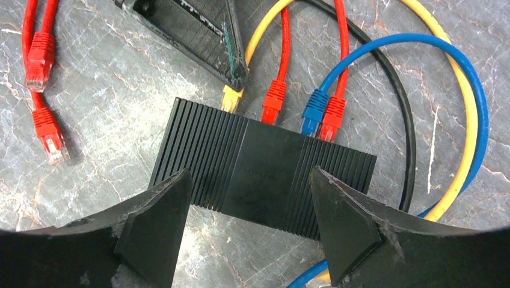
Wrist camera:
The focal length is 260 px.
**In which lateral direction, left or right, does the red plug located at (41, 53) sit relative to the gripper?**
left

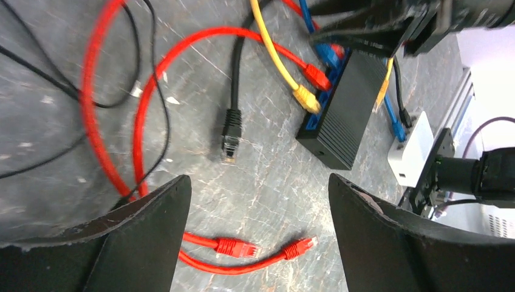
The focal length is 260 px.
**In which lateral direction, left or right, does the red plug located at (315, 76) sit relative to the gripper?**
right

